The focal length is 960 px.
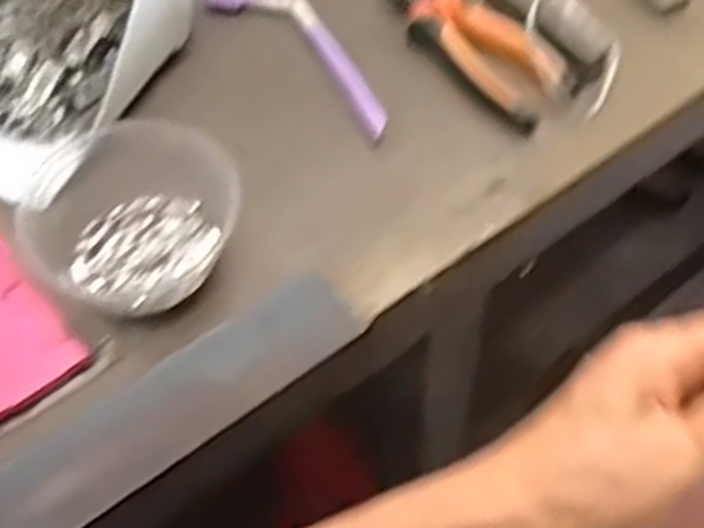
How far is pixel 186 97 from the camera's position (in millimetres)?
601

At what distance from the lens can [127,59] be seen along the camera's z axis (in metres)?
0.55

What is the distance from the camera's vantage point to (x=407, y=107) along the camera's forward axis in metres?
0.59

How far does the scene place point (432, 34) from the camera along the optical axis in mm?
592

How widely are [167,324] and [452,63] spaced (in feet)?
0.78

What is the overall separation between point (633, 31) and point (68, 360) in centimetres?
39.6

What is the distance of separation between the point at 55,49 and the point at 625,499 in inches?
16.37

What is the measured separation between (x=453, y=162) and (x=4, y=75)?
268mm

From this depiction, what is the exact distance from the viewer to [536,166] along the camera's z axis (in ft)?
1.84

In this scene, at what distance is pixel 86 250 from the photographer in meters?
0.52

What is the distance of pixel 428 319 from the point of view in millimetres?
550

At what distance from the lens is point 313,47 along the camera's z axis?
0.60 metres

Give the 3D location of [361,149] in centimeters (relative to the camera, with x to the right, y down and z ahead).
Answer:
(0.7, -6.8, 56.3)

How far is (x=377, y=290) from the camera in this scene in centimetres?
51.2

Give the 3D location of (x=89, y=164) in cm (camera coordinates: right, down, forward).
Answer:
(-14.5, -5.7, 54.4)

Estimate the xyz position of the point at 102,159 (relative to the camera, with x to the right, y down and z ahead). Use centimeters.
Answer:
(-13.7, -5.9, 54.1)

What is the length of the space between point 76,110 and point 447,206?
225 millimetres
